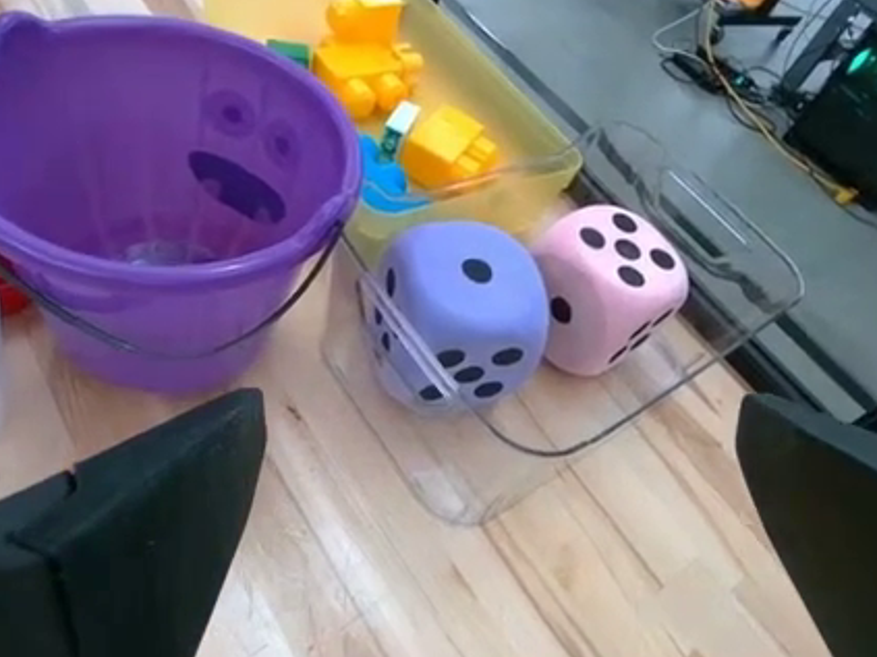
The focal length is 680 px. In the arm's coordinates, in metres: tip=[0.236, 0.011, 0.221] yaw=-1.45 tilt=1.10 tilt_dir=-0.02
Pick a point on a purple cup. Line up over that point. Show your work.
Purple cup: pixel (142, 185)
Spot straight below the gripper: below the image
Gap right in the image: about -0.132 m
Gap up in the image: about 0.236 m
Image right, in the arm's axes = (cos(yaw), sin(yaw)) = (cos(-1.45), sin(-1.45)) = (0.121, -0.993)
Image up, in the arm's axes = (-sin(yaw), cos(yaw)) = (0.993, 0.121)
Move = gap right * image right + gap up * image up = -0.132 * (0.121, -0.993) + 0.236 * (0.993, 0.121) = (0.218, 0.160) m
Target = tip + move = (0.236, 0.011) + (0.218, 0.160) = (0.454, 0.171) m
Length of the move = sqrt(0.218^2 + 0.160^2) = 0.270 m
Lined up already (within 0.02 m)? 0.270 >= 0.02, so no
